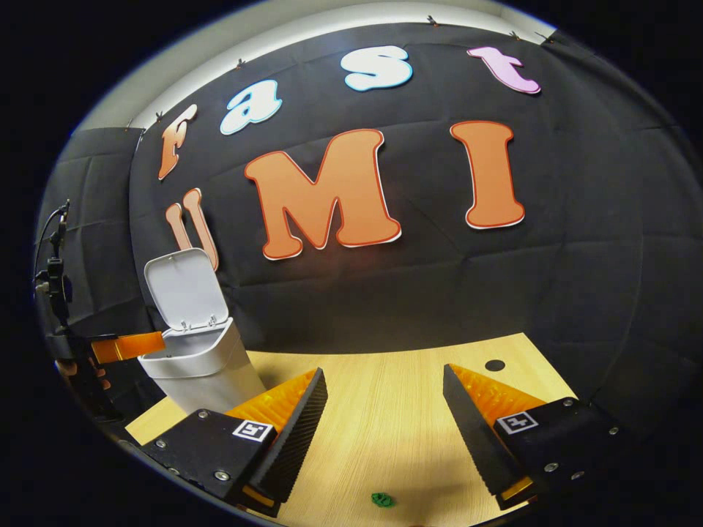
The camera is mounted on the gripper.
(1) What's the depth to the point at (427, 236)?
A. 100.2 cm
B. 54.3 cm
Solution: B.
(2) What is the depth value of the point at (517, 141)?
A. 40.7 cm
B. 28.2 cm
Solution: A.
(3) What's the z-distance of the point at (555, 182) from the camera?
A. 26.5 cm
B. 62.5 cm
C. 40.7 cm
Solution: C.
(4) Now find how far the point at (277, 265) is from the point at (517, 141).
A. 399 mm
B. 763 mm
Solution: B.
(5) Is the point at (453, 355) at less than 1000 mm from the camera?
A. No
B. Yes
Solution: B.
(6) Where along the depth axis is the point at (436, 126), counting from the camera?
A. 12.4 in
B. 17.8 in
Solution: B.
